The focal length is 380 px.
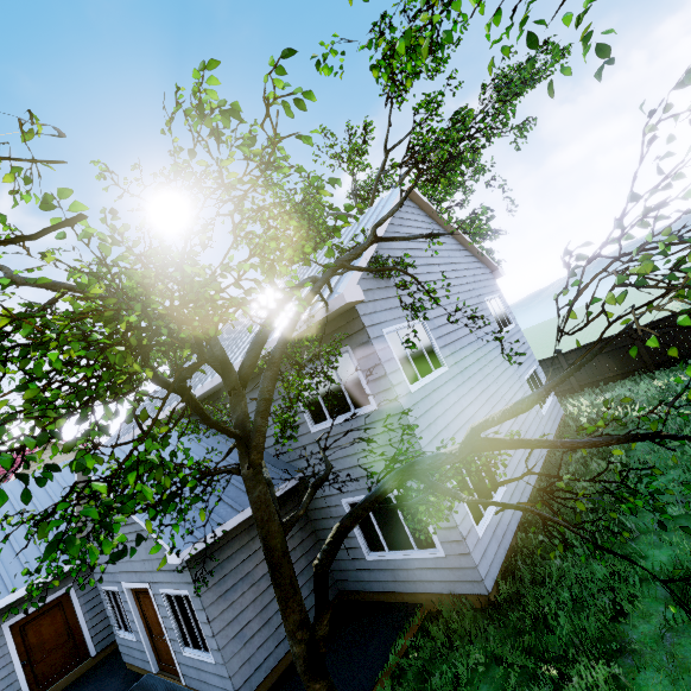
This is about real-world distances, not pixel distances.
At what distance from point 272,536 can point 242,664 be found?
18.4ft

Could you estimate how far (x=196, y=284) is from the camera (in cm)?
222

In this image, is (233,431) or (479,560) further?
(479,560)

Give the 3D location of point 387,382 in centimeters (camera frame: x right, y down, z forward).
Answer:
(79, 70, 727)

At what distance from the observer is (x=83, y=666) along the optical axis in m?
11.3

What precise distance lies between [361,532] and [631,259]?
26.6 ft

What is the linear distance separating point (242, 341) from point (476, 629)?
7893 mm

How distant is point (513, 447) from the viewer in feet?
8.01

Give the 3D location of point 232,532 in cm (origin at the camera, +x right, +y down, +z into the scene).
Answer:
(-235, 386, 782)

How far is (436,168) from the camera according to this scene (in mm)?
5344

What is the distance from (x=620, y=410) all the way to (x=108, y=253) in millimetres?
15107

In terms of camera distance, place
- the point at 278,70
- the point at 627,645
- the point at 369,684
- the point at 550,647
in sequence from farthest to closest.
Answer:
the point at 369,684 > the point at 550,647 > the point at 627,645 > the point at 278,70

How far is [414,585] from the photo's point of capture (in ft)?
25.7

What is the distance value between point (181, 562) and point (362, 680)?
3672 millimetres

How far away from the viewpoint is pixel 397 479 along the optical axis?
2.87 meters

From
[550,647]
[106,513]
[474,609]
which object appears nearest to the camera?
[106,513]

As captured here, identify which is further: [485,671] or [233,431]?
[485,671]

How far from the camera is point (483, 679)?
550cm

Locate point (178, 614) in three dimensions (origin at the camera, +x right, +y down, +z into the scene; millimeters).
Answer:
(-3409, 5473, 7700)

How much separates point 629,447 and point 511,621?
652cm

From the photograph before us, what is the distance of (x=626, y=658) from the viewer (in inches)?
198

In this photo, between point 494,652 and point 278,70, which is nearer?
point 278,70

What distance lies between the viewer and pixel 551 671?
5162 millimetres
